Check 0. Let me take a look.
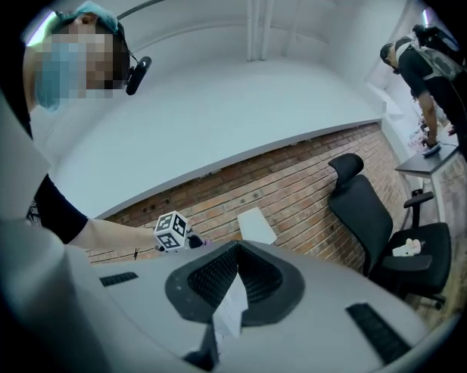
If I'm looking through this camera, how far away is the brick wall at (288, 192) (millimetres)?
~676 millimeters
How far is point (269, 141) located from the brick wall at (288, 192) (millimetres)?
~339 millimeters
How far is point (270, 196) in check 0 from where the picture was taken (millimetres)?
~675 millimeters
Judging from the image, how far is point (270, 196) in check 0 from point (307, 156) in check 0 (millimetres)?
~432 millimeters
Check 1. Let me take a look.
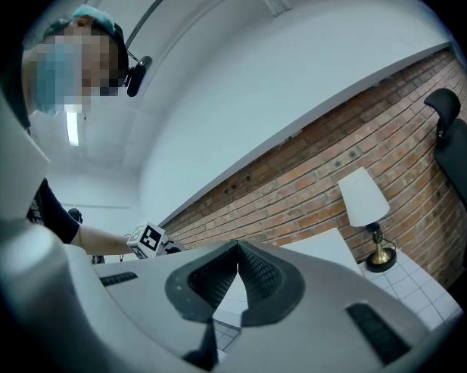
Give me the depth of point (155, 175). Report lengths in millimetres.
~1452 millimeters
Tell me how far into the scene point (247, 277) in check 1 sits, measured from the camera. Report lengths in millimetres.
~85 millimeters
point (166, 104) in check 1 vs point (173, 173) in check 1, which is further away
point (166, 104) in check 1
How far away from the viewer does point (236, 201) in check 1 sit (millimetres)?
~735 millimeters
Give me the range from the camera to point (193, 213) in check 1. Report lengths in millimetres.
~1026 millimeters
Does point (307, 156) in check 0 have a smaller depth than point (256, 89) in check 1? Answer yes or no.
no
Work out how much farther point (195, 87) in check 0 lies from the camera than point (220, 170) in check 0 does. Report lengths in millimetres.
~113 millimeters
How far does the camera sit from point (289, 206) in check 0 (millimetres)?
~651 millimeters
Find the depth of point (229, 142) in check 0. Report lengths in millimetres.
~633 millimeters
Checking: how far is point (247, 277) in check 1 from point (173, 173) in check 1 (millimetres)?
~1176 millimeters
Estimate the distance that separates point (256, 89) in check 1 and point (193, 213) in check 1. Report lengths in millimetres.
~1079 millimeters
